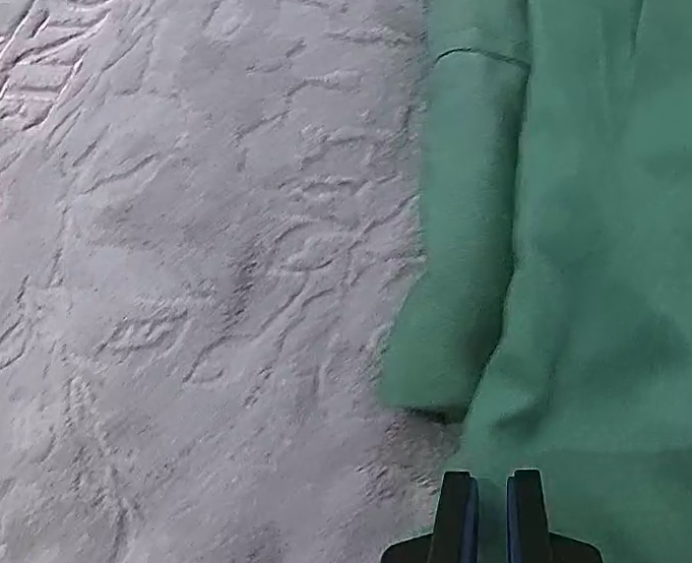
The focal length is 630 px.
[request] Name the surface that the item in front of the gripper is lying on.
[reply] A grey, textured, plush-looking cloth.
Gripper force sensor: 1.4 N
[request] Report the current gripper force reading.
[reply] 1.4 N
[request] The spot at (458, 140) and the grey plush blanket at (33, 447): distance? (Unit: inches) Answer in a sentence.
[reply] The segment joining the spot at (458, 140) and the grey plush blanket at (33, 447) has a length of 5.9 inches.
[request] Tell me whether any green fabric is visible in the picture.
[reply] Yes, there is green fabric in view.
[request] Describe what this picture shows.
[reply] A piece of green fabric, possibly a garment, lies on a grey textured cloth, with two dark gripper fingers at the bottom edge.
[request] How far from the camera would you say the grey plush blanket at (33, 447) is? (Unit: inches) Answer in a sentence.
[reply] The estimated depth of the grey plush blanket at (33, 447) from the camera is 6.5 inches.
